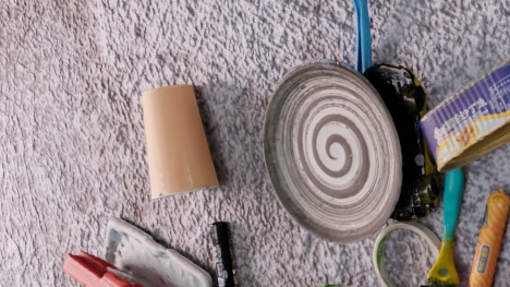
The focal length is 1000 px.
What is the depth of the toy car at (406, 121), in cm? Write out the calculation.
Edge pixels: (390, 64), (420, 219)
Actual size: about 15.1 cm
Size in the image = sqrt((420 - 390)^2 + (219 - 64)^2) = 158 px
Depth = focal length * actual size / size in the image = 1000 * 15.1 / 158 = 95.6 cm
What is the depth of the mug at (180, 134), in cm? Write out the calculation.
Edge pixels: (165, 86), (185, 192)
Actual size: about 12.3 cm
Size in the image = sqrt((185 - 165)^2 + (192 - 86)^2) = 108 px
Depth = focal length * actual size / size in the image = 1000 * 12.3 / 108 = 113.9 cm
